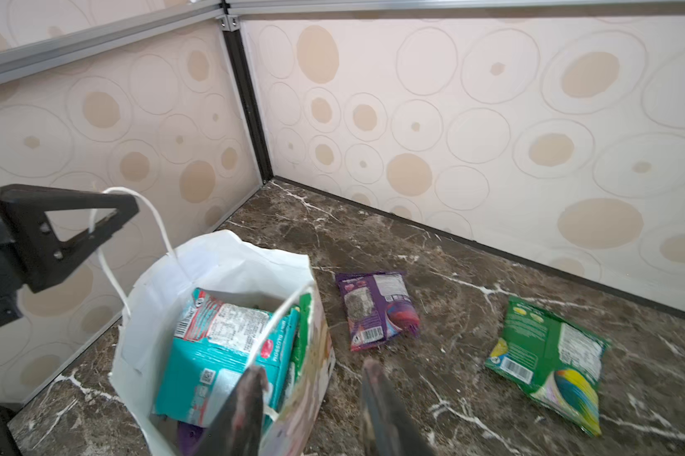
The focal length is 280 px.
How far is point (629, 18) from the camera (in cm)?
34.1
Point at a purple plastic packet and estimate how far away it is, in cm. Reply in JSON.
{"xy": [377, 301], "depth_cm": 49.4}
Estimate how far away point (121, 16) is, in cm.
48.5
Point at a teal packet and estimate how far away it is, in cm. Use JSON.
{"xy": [216, 332], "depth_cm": 31.0}
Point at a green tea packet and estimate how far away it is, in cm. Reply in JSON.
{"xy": [546, 353], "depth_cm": 41.4}
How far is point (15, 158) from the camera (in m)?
0.425
